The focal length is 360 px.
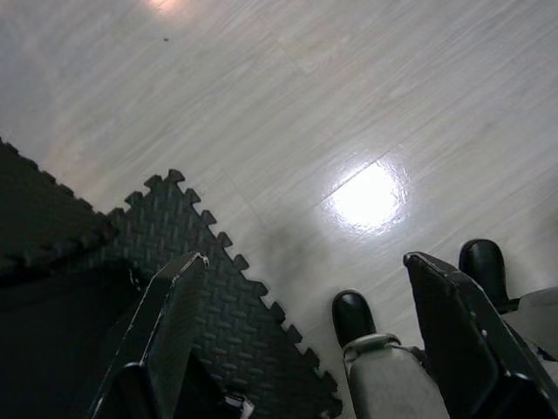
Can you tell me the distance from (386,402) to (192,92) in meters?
0.638

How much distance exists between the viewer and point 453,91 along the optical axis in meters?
0.626

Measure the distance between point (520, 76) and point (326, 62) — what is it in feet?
1.101

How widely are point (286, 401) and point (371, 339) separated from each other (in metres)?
0.365

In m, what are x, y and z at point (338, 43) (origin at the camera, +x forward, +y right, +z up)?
(0.662, 0.110, 0.304)

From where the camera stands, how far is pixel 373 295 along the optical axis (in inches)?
24.90

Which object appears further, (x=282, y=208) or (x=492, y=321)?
(x=282, y=208)

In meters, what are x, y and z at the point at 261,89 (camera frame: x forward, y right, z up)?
(0.681, -0.035, 0.223)

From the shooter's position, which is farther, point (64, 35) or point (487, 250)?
point (64, 35)

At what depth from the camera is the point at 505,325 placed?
0.242 ft

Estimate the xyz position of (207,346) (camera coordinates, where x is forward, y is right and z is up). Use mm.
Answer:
(648, -131, -258)

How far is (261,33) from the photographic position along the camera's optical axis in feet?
2.254

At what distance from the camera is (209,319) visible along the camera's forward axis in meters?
0.647

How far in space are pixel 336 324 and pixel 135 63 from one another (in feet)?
2.124

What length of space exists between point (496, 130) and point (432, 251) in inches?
9.40

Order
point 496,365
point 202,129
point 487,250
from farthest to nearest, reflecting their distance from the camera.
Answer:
point 202,129
point 487,250
point 496,365

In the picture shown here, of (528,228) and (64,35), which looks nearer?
(528,228)

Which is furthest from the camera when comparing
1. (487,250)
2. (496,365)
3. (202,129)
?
(202,129)

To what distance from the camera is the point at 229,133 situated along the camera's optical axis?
0.682 meters

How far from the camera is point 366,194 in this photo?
2.107ft

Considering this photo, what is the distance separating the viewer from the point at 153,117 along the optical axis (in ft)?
2.335

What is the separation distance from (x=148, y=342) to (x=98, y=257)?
0.668 metres

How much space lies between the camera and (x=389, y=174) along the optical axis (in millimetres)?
638
